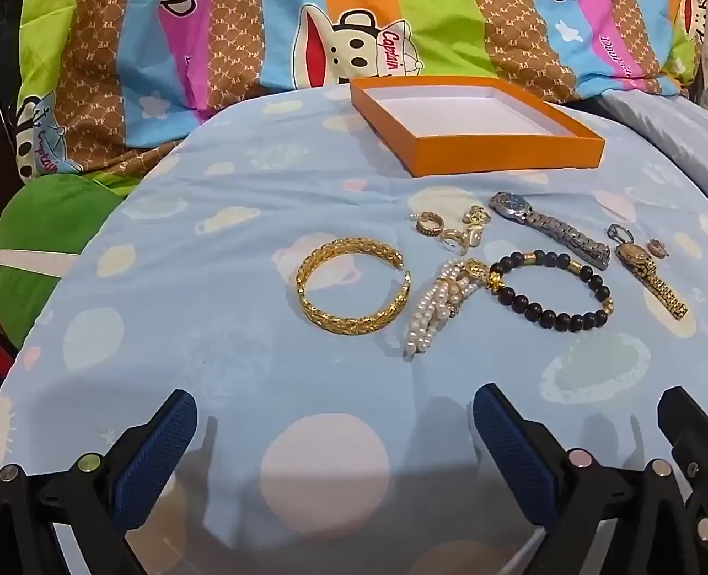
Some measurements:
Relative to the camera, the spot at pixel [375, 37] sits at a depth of 46.2cm.
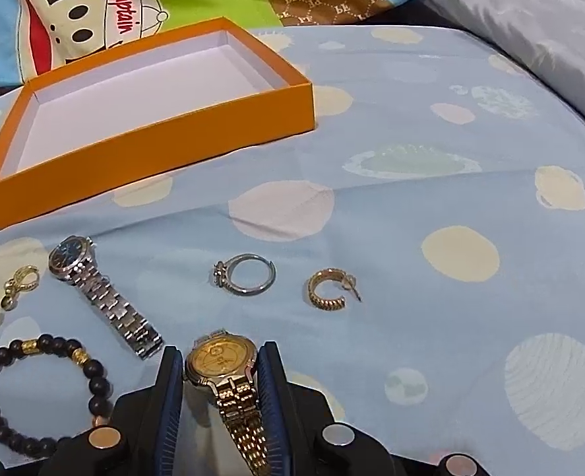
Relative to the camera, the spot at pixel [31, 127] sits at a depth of 30.1cm.
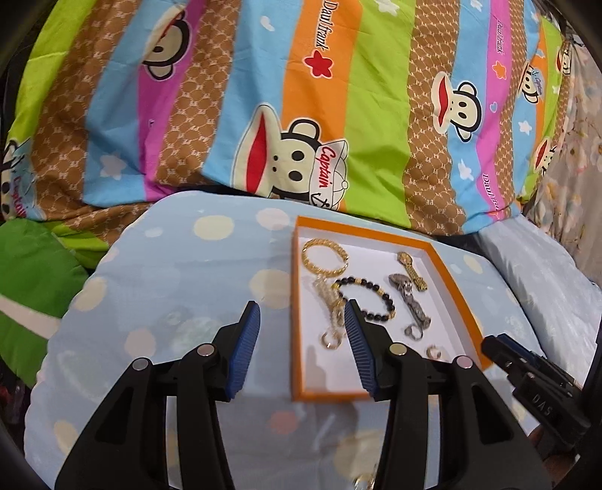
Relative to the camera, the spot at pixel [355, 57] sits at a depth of 37.0cm.
